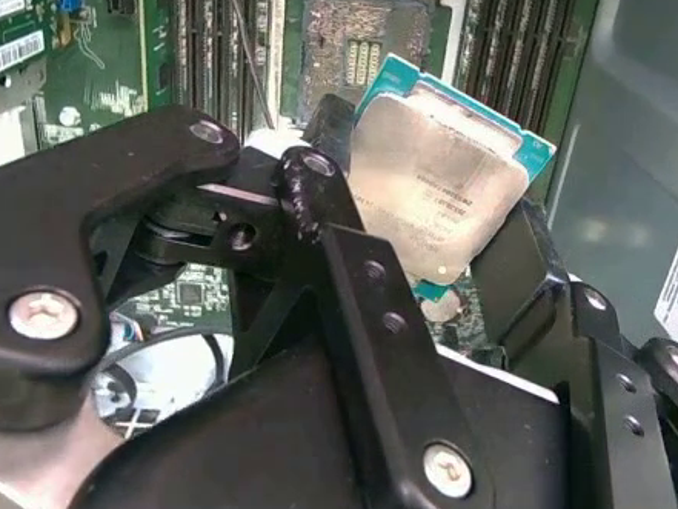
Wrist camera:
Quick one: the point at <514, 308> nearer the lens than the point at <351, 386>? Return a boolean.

False

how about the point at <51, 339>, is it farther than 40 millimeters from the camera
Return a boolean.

True

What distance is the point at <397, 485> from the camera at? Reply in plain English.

It's about 62 millimeters away.

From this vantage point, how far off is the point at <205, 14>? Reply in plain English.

Estimated at 239 millimeters.

